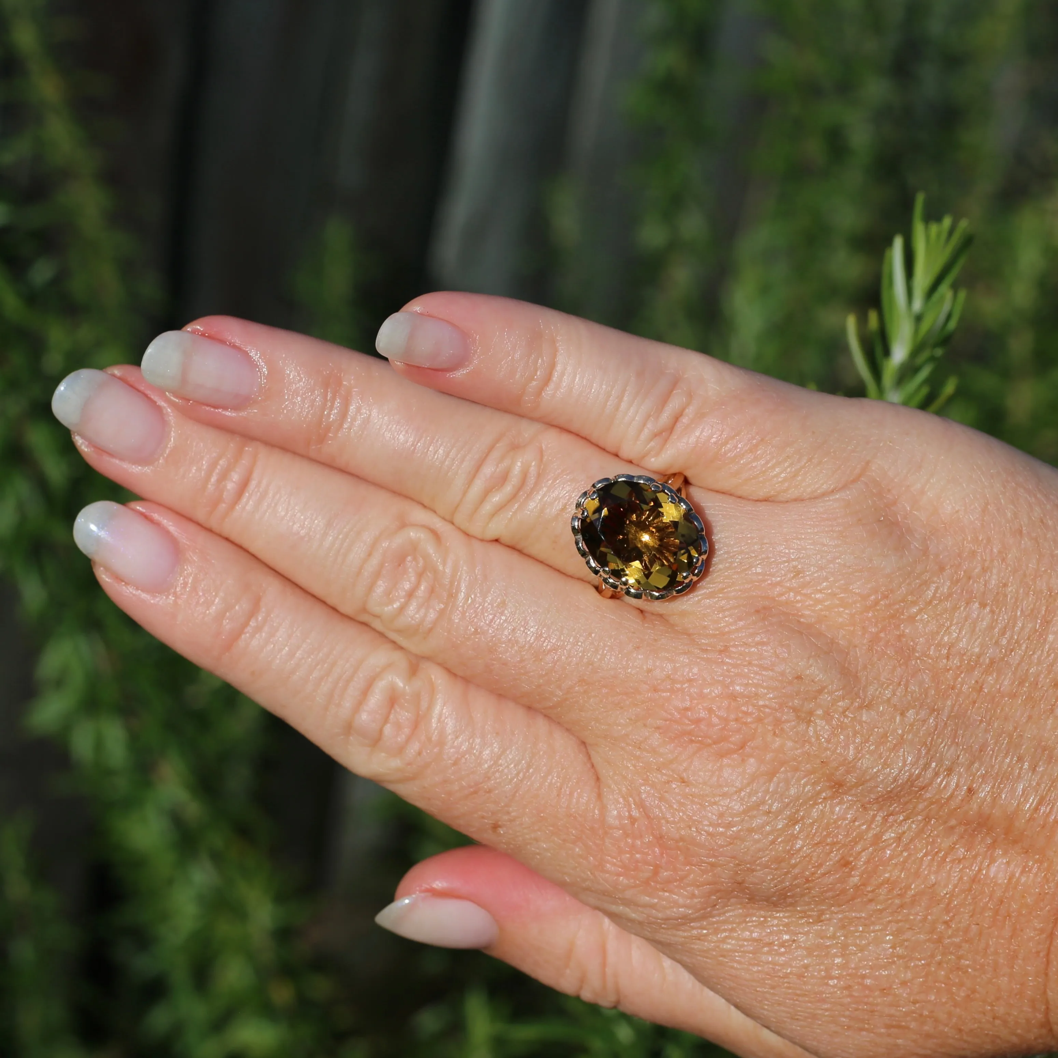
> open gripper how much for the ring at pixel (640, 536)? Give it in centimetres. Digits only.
1.8
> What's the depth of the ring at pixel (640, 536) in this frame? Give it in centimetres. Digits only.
16.5
